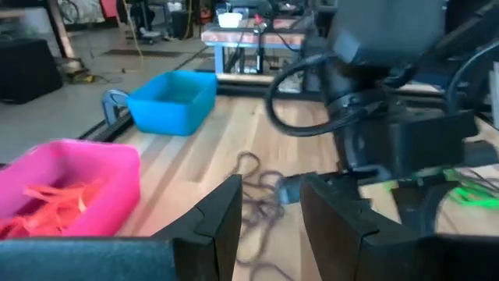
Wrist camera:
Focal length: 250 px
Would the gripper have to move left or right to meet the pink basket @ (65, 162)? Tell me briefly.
That's left.
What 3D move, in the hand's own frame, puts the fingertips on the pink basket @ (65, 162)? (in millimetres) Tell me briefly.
It's 254mm to the left, 81mm down and 200mm forward.
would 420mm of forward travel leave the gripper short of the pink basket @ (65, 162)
No
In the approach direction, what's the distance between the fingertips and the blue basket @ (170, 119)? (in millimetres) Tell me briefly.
331mm.
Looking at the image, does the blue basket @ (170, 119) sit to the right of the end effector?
No
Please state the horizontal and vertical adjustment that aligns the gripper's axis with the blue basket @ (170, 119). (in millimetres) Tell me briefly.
You'd move 152mm to the left and 58mm down.
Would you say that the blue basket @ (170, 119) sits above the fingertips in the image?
Yes.
